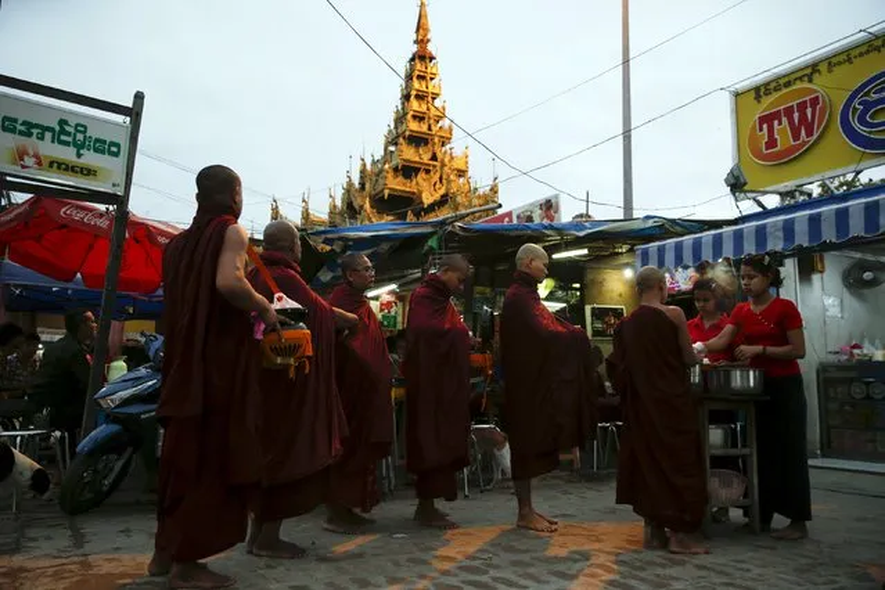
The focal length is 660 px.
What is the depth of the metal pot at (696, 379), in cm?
424.6
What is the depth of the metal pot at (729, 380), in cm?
422.7
